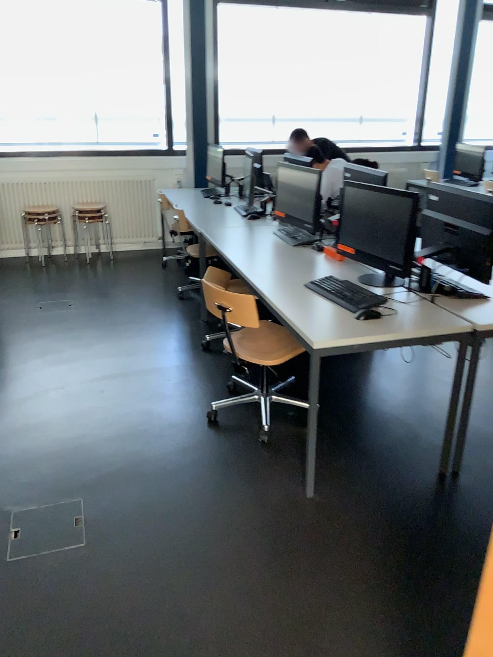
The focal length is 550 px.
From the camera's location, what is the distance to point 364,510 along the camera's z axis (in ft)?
7.41

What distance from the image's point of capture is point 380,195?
8.75ft

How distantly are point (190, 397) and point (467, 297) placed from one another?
5.15 feet

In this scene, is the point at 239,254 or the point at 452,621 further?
the point at 239,254

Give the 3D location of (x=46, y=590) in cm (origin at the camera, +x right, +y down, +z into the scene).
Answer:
(-68, 92, 187)

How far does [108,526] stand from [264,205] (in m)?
2.88

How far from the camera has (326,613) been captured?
1.80 metres

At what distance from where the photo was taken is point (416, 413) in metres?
2.99

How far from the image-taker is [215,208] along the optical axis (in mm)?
4582

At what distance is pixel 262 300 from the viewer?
2.51 metres

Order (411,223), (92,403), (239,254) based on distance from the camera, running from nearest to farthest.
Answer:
1. (411,223)
2. (92,403)
3. (239,254)

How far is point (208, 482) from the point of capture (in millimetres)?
2426

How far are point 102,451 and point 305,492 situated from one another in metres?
0.99

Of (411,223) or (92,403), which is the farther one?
(92,403)

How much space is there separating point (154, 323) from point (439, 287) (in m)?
2.28

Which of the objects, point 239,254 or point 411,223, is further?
point 239,254

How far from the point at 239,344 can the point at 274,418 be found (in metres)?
0.49

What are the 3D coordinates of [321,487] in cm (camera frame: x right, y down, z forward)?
(33, 73, 240)

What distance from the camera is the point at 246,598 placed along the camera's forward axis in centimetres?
185

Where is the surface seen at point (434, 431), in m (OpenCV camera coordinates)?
(0.98, 0.57, 2.84)

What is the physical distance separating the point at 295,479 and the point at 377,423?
67cm

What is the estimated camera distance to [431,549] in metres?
2.06

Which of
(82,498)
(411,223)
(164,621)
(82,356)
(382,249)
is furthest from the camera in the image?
(82,356)
